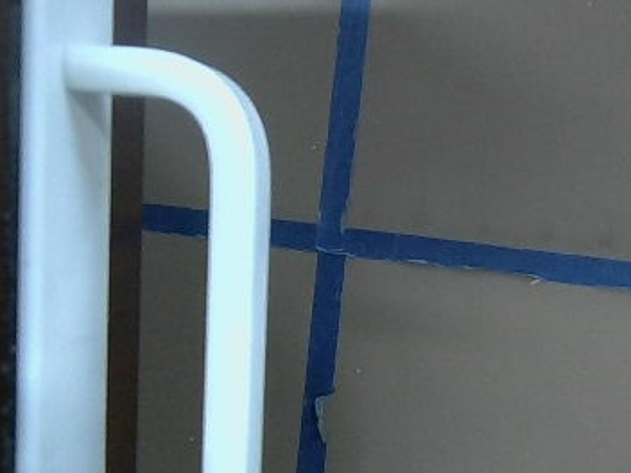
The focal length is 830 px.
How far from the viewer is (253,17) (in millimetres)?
287

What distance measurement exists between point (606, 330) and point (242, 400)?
17.0cm

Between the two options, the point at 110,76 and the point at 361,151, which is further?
the point at 361,151

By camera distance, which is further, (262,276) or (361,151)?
(361,151)

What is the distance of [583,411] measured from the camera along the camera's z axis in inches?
10.71

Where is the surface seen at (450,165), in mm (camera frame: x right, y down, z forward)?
(45, -24, 276)

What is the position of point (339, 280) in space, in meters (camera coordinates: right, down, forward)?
(0.008, 0.015, 0.288)

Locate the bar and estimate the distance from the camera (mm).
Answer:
(233, 334), 136 mm

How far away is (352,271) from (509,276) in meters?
0.05

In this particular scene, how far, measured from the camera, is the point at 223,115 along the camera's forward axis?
132mm

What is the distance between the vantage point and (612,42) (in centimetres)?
26.1

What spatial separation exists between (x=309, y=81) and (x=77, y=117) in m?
0.15

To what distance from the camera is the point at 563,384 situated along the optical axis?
0.895ft

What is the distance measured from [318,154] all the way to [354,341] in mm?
66

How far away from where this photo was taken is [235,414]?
13.8 cm

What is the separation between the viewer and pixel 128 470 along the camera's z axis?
18.1 cm

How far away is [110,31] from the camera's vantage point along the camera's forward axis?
0.14 m
